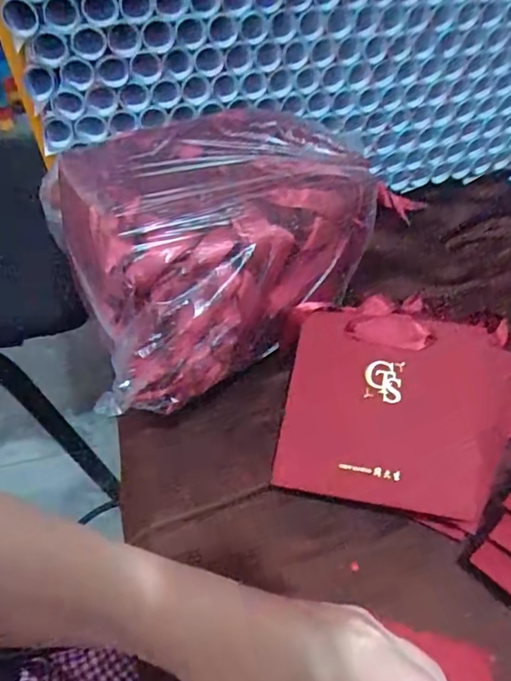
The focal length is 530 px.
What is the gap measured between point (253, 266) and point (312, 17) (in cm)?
27.4

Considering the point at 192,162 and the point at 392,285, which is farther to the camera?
the point at 392,285

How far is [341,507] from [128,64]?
430mm

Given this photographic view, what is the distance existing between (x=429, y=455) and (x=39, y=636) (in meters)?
0.403

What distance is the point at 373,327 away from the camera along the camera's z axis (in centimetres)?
41.4

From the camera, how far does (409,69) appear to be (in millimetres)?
556

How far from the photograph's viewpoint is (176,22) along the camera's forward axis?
0.460m

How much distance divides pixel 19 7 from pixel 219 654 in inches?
21.00

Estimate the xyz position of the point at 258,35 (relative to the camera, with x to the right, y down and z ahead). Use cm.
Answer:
(0.3, -28.1, 48.9)

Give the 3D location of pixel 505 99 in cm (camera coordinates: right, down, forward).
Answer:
(29.2, -28.2, 62.1)

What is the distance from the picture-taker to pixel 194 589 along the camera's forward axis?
0.766ft

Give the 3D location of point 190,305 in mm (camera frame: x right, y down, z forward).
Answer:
(-46, -25, 377)

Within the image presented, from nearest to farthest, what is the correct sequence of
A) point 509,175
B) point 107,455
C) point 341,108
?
1. point 341,108
2. point 509,175
3. point 107,455

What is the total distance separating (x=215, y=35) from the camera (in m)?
0.494

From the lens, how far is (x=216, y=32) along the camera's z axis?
49.3 centimetres

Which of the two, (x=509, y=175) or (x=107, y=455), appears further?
(x=107, y=455)

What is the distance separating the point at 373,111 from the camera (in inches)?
22.74

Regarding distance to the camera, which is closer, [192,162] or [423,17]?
[192,162]

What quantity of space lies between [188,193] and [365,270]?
218 mm

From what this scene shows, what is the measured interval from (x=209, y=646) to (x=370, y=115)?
537 millimetres

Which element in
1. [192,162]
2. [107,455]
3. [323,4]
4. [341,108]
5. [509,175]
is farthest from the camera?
[107,455]

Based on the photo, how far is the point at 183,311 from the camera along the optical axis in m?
0.378

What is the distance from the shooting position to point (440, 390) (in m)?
0.524
